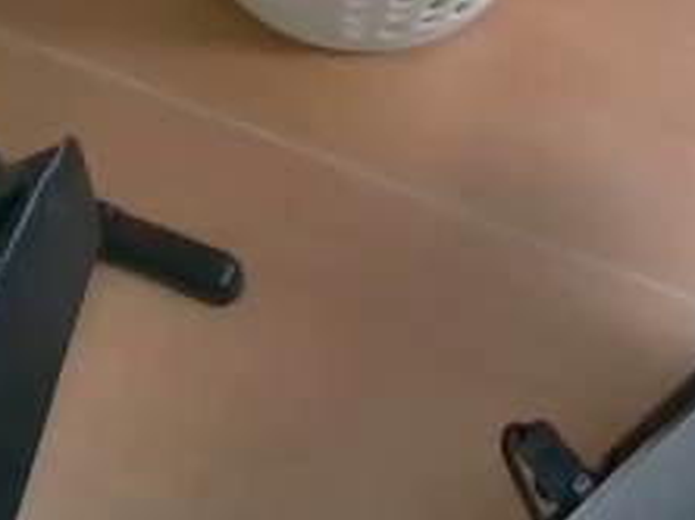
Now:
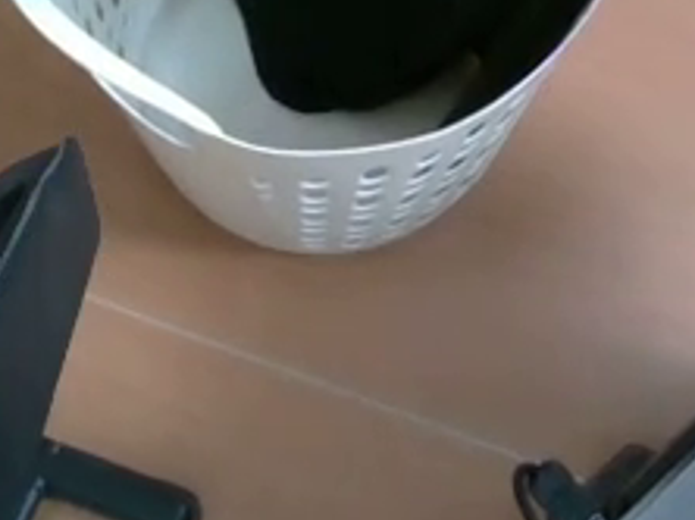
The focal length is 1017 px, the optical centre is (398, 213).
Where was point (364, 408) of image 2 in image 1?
[399, 194]
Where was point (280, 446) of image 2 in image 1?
[320, 225]
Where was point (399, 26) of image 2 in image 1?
out of view
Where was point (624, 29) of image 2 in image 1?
out of view
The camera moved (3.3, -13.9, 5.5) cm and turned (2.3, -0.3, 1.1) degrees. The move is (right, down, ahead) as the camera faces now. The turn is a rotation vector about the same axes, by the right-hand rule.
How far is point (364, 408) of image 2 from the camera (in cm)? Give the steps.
In image 1: (399, 194)
Lens distortion: small
With the camera's turn undone = (399, 194) rotated by (-2.3, 0.3, -1.1) degrees = (404, 235)
Parallax in y = 235 − 408 = -173 px
Pixels from centre = 235 − 213 = 22 px
Depth = (focal length × move down − pixels from centre × move ahead) ÷ parallax = (1017 × (-13.9) − 22 × 5.5) ÷ (-173) = (-14136.3 − 121) ÷ (-173) = -14257.3 ÷ (-173) = 82.4 cm
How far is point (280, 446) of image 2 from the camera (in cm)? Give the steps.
In image 1: (320, 225)
Lens distortion: small
With the camera's turn undone = (320, 225) rotated by (-2.3, 0.3, -1.1) degrees = (326, 267)
Parallax in y = 267 − 446 = -179 px
Pixels from centre = 267 − 213 = 54 px
Depth = (focal length × move down − pixels from centre × move ahead) ÷ parallax = (1017 × (-13.9) − 54 × 5.5) ÷ (-179) = (-14136.3 − 297) ÷ (-179) = -14433.3 ÷ (-179) = 80.6 cm
